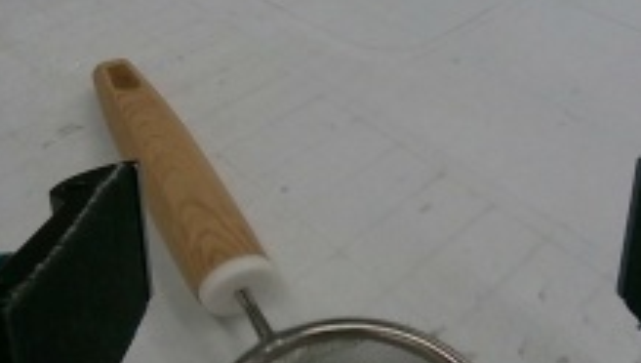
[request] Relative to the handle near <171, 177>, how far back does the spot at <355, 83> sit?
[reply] 2.6 inches
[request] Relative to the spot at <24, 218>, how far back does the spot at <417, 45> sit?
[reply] 2.8 inches
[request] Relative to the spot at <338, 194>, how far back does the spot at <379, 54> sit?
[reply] 2.3 inches
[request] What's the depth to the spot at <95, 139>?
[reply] 8.7 inches
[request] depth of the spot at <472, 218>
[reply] 7.6 inches
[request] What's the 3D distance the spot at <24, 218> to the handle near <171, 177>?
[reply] 2.1 inches
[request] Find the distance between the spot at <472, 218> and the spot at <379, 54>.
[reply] 3.7 inches
